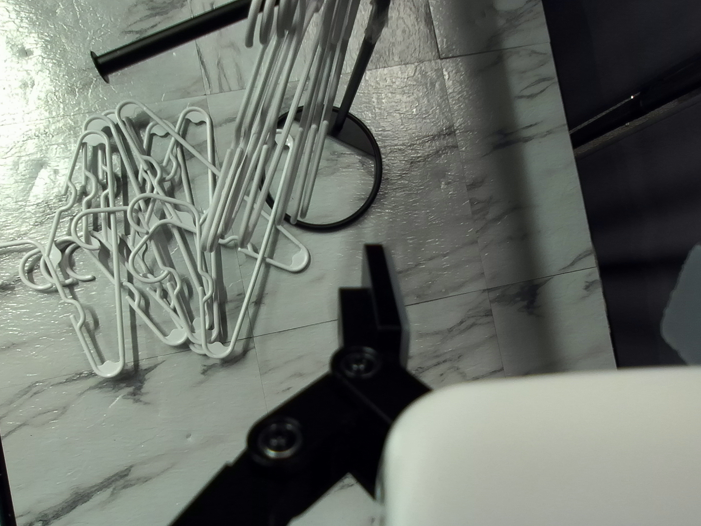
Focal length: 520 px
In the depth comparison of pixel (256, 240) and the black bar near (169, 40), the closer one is the black bar near (169, 40).
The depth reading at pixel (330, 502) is 629 mm.
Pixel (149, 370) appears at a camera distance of 602 mm.
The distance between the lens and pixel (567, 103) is 894 mm.
